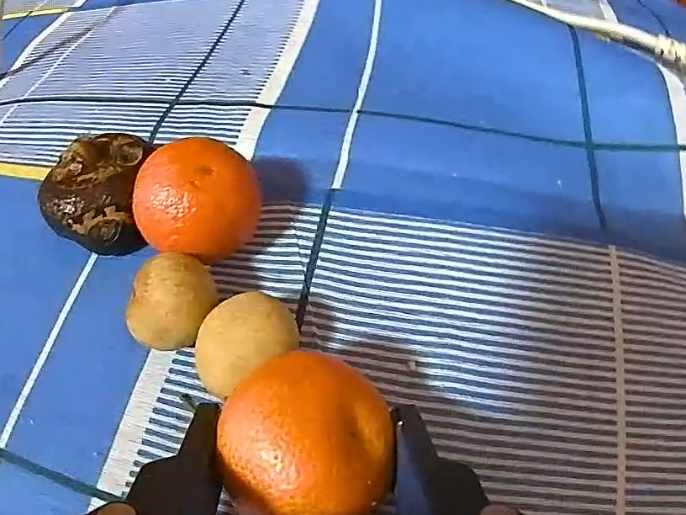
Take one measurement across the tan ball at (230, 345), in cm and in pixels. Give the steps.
Real span: about 2.7 cm
Edges: (197, 369), (285, 306)
Apparent span = sqrt((285 - 197)^2 + (369 - 306)^2) = 108 px
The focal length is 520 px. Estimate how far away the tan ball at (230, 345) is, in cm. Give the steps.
Distance = focal length * real span / apparent span = 520 * 2.7 / 108 = 13.0 cm
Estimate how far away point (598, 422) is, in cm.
11.9
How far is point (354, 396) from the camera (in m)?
0.101
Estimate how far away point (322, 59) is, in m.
0.219
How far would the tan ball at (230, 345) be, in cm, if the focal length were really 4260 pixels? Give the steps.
Distance = focal length * real span / apparent span = 4260 * 2.7 / 108 = 106.5 cm
